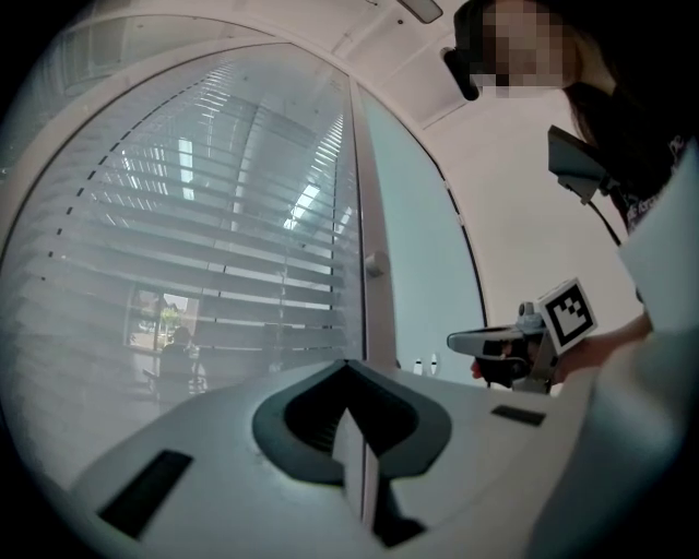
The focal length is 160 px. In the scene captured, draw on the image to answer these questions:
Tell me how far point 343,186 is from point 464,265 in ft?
2.83

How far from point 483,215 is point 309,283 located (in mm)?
1510

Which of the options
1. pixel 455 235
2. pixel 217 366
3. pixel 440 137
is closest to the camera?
pixel 217 366

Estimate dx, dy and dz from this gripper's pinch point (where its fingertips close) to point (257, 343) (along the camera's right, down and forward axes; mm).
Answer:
(-91, 5, 25)

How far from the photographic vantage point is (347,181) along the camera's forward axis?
23.9cm

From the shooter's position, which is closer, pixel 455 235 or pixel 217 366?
pixel 217 366

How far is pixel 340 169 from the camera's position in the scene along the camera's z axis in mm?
246

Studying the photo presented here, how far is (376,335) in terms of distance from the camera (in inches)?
7.03

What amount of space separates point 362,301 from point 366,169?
231 mm

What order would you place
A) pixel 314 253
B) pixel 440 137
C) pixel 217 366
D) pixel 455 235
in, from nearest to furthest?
pixel 217 366, pixel 314 253, pixel 455 235, pixel 440 137

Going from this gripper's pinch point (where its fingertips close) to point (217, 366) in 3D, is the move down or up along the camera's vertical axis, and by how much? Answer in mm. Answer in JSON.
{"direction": "down", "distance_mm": 25}

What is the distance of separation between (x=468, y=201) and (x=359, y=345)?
1601 millimetres

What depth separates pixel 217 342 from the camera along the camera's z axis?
0.394 feet

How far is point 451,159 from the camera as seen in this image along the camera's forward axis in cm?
131.1

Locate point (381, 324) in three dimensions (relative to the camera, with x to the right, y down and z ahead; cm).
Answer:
(3.9, 5.3, 18.7)

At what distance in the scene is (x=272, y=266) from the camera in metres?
0.15

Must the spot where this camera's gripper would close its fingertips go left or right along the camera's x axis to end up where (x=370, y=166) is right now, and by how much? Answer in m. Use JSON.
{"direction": "right", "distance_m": 0.033}

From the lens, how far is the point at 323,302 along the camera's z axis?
173 mm

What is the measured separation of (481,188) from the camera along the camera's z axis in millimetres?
1076

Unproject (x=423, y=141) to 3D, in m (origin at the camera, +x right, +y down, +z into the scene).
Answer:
(0.560, -1.039, 0.956)

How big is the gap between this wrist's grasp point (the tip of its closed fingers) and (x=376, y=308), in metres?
0.09

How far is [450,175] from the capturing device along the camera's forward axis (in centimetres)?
129.8

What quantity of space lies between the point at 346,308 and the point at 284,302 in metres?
0.07

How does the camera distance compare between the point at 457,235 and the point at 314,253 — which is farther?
the point at 457,235

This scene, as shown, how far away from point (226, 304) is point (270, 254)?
2.47 inches

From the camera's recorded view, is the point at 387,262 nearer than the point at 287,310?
No

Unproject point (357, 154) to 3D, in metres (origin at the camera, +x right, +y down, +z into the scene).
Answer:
(0.017, -0.235, 0.265)
